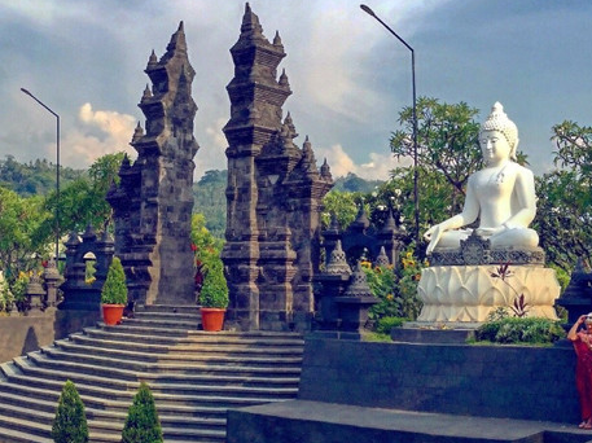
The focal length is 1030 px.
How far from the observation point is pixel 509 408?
578 inches

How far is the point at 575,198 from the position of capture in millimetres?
31031

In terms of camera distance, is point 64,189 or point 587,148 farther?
point 64,189

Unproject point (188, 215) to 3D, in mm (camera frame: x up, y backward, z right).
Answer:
(152, -26542, -2773)

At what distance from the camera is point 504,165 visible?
705 inches

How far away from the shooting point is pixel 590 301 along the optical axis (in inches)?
560

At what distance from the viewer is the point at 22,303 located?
26671 mm

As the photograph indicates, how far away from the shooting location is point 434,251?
694 inches

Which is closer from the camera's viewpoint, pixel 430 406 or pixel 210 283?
pixel 430 406

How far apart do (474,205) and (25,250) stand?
3849 cm

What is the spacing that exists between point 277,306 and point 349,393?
266 inches

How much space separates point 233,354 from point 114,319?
15.7 feet

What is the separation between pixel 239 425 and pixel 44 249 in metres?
38.6

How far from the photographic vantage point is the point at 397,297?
20.9m

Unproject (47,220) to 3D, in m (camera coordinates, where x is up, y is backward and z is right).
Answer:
(0.03, -49.85, -12.09)

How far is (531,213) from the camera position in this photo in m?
17.7

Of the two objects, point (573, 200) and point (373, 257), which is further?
point (573, 200)

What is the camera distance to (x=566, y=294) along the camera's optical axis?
47.2ft

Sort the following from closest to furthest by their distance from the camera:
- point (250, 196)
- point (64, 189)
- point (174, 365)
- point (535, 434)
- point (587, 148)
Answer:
point (535, 434), point (174, 365), point (250, 196), point (587, 148), point (64, 189)

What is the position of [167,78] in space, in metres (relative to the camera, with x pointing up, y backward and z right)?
(3.73, -26.77, -3.35)

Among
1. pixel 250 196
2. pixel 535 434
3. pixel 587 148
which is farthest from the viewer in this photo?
pixel 587 148

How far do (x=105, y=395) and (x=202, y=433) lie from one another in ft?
10.00

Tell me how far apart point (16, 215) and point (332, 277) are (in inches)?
1431
